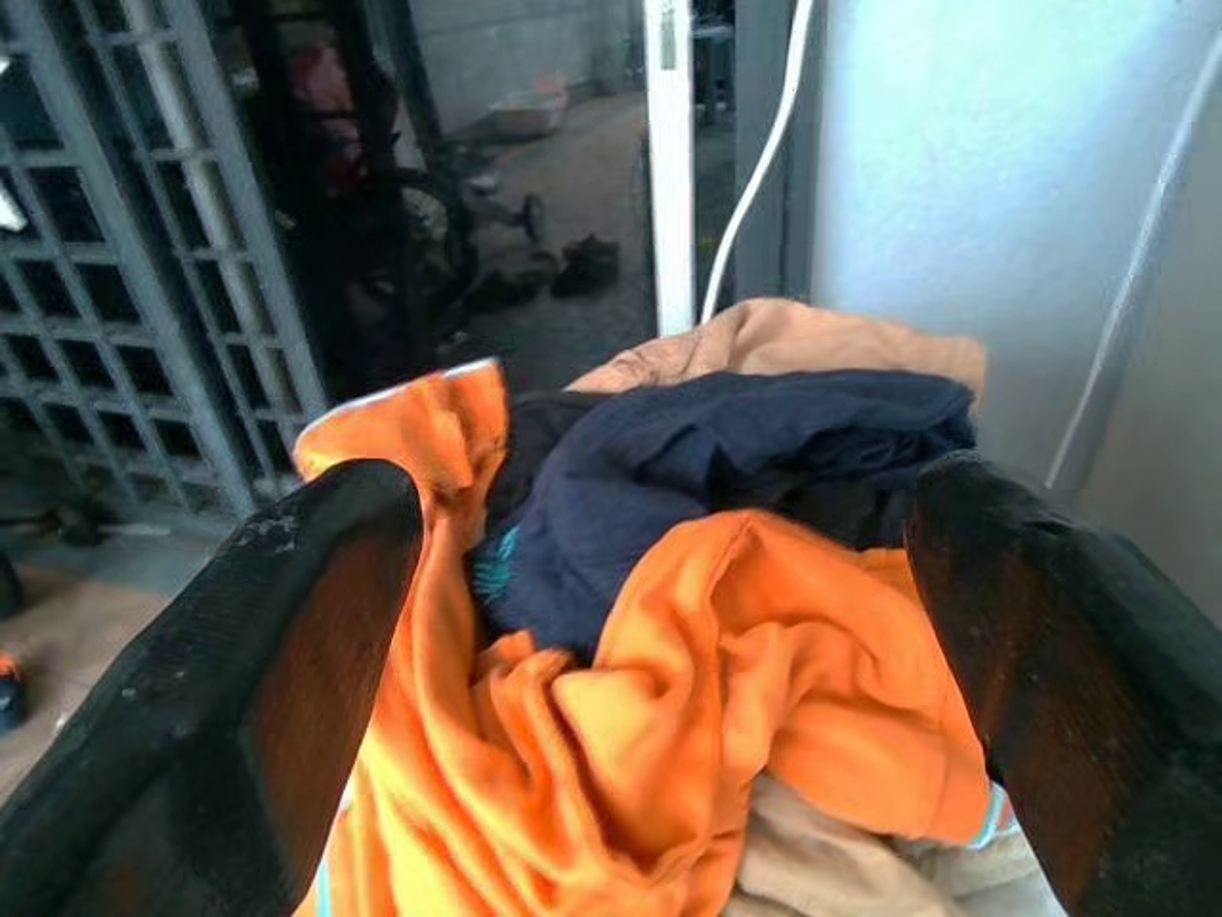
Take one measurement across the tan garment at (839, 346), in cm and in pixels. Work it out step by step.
Real size ≈ 20.1 cm
Opposite edges: (642, 345), (982, 348)
Size in the image = √((982 − 642)² + (348 − 345)²) = 340 px
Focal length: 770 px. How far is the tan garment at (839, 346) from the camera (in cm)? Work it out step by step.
Distance = focal length × real size / size in the image = 770 × 20.1 / 340 = 45.5 cm
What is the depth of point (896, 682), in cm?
23.0
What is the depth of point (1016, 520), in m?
0.080
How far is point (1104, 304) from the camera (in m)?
0.747
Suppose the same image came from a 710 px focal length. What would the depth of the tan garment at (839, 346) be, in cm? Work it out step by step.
Distance = focal length × real size / size in the image = 710 × 20.1 / 340 = 42.0 cm
